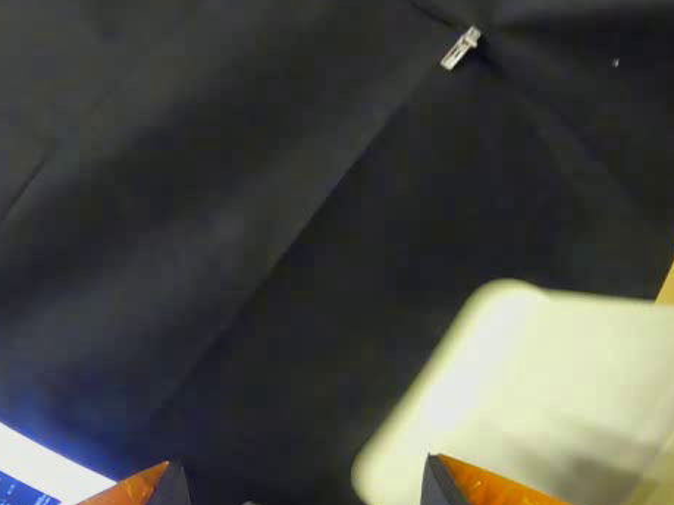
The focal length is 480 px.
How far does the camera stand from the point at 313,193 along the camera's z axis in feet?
2.402

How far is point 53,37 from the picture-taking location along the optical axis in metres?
0.645

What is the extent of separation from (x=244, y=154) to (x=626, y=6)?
2.322 ft

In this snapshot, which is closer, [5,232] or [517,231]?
[5,232]

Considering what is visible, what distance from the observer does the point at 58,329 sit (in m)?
0.653

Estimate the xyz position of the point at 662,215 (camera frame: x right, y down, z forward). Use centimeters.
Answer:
(69.5, -10.0, 85.5)

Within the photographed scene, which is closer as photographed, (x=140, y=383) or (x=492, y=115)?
(x=140, y=383)

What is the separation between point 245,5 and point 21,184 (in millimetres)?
504

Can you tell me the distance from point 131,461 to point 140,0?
0.898 metres

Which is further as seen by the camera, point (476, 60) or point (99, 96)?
point (476, 60)

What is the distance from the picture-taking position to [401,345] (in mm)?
752

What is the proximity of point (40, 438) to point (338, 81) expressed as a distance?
80.0 centimetres

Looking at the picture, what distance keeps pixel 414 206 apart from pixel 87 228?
0.513 meters

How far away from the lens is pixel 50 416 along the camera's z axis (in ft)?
2.111

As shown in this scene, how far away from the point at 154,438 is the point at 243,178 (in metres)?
0.496

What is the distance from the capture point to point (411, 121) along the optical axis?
0.761 m

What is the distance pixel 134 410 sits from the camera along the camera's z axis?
67.5 centimetres

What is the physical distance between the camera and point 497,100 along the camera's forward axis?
31.25 inches

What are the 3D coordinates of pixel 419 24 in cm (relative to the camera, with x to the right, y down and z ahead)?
(15.3, -47.0, 76.7)

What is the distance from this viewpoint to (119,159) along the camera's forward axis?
2.204ft

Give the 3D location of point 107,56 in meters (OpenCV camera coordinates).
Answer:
(-0.368, -0.376, 0.667)
